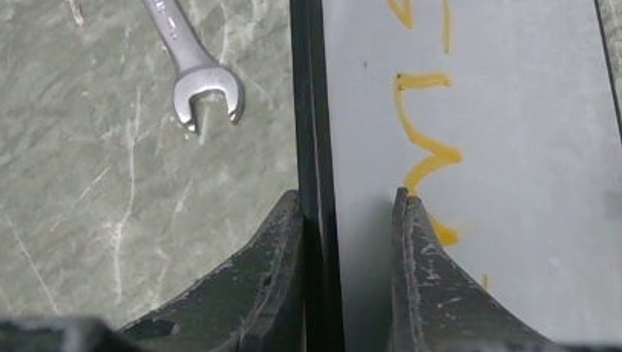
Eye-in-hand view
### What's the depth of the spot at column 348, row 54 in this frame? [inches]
5.6 inches

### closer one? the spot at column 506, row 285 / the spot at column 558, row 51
The spot at column 506, row 285

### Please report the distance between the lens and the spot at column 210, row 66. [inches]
16.8 inches

